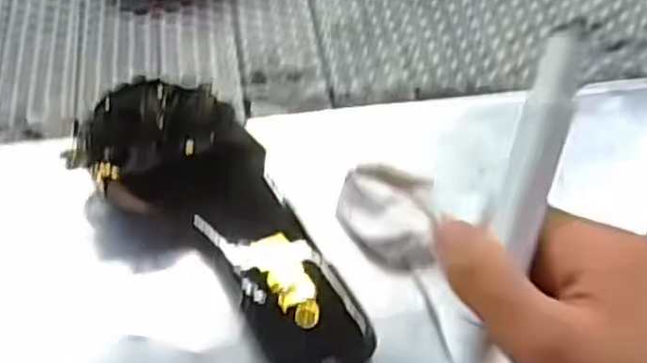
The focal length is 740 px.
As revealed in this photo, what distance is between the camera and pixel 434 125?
21.44 inches

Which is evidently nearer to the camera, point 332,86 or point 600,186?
point 600,186

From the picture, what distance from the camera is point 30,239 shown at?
0.482 metres

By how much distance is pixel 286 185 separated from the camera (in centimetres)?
51.1

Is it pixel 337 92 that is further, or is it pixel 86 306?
pixel 337 92

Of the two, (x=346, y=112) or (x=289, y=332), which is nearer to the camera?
(x=289, y=332)

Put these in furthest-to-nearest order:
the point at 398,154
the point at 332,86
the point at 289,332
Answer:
the point at 332,86, the point at 398,154, the point at 289,332

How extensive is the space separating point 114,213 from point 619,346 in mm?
314

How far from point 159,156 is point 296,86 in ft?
0.571

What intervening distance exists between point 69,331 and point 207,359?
3.49 inches

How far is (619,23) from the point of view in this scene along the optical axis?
65.0 centimetres

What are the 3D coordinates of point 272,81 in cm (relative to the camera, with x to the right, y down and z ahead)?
(-4.1, -7.9, 58.6)

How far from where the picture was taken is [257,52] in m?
0.601

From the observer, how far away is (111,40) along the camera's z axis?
0.605 meters

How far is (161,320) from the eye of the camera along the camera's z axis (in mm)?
443

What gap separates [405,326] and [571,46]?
7.76 inches

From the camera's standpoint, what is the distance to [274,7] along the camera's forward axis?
25.08 inches

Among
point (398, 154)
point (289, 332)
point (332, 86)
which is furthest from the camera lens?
point (332, 86)

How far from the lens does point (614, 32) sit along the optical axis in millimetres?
643

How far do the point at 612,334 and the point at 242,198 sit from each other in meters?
0.267

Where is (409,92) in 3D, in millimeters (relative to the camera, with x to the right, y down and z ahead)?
(64, -68, 591)

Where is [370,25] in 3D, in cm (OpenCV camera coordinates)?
(3.6, -12.9, 62.9)

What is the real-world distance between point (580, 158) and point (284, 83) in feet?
0.713
